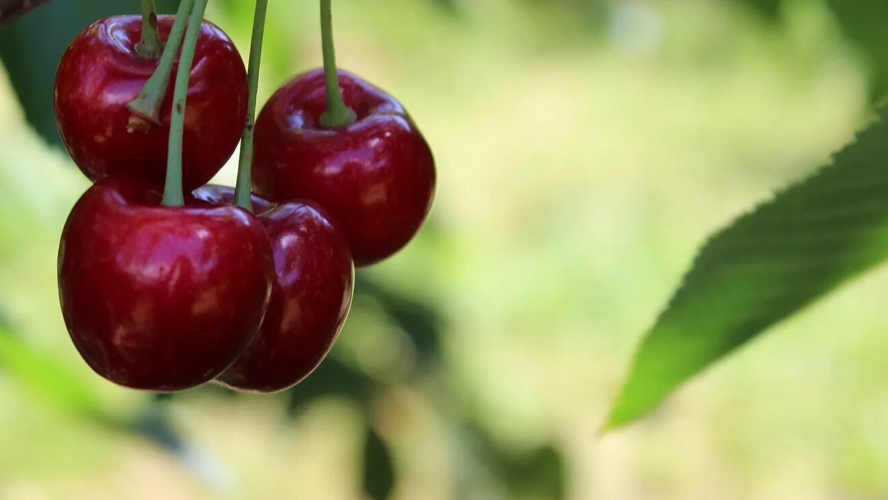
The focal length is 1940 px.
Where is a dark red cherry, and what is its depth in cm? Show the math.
Location: (160, 284)
Endpoints: (62, 240), (257, 328)
Apparent size = √((257 − 62)² + (328 − 240)²) = 214 px
True size ≈ 2.3 cm
Depth = focal length × true size ÷ apparent size = 1940 × 2.3 ÷ 214 = 20.9 cm
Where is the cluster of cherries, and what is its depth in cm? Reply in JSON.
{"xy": [190, 231], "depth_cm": 21.2}
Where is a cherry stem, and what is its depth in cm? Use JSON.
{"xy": [257, 49], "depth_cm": 23.0}
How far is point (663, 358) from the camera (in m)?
0.271
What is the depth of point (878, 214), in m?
0.251
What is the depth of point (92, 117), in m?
0.225
